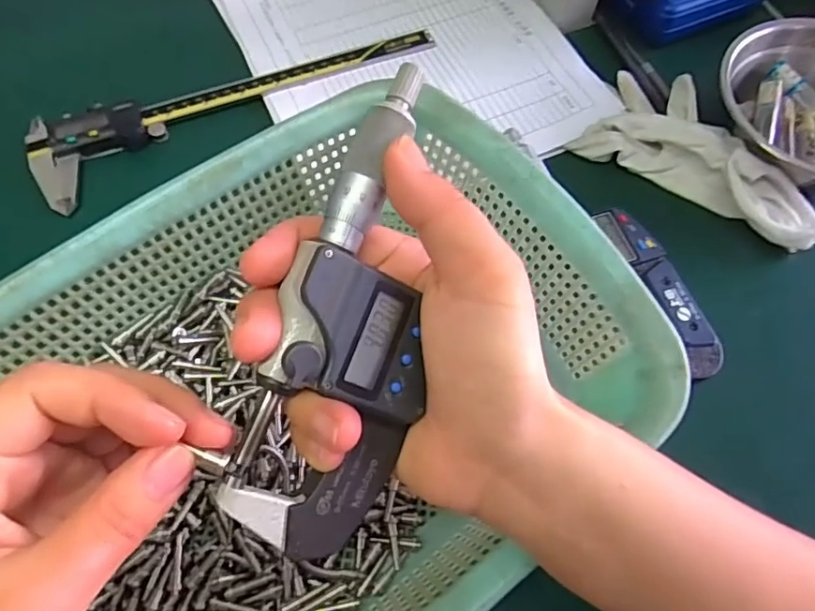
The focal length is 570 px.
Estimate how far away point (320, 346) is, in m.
0.165
